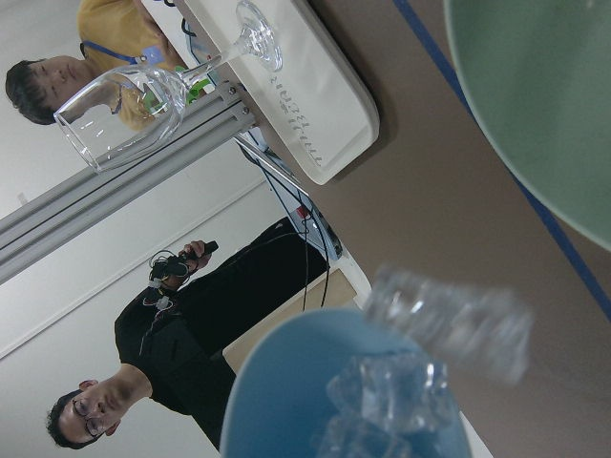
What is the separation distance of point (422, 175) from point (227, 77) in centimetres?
36.0

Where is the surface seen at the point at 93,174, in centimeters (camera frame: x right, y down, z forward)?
(-26.7, -7.1, 55.8)

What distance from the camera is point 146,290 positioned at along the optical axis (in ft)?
4.167

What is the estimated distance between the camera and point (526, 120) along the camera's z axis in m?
0.160

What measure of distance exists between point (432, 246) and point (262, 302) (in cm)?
119.9

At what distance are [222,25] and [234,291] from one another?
115.5 cm

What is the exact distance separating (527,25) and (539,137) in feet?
0.133

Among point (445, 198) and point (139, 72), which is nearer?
point (445, 198)

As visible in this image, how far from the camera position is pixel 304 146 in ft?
1.667

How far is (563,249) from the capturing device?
25.2 cm

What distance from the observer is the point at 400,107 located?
30.3cm

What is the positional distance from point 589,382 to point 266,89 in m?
0.408

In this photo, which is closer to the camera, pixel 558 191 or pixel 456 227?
pixel 558 191

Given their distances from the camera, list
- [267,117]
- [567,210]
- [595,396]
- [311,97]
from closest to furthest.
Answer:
[567,210], [595,396], [311,97], [267,117]

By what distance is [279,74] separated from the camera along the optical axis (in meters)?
0.444

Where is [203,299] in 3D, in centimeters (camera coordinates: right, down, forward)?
(-35.6, 23.9, 155.0)

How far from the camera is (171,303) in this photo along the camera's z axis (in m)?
1.195

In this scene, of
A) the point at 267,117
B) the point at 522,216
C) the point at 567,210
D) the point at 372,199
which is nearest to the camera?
the point at 567,210

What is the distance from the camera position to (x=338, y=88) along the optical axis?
355 millimetres

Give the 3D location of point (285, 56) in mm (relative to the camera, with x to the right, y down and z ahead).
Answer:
(-18, -158, 402)

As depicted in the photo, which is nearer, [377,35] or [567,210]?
[567,210]

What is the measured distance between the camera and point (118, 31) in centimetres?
145.6

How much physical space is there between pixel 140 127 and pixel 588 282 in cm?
35.4
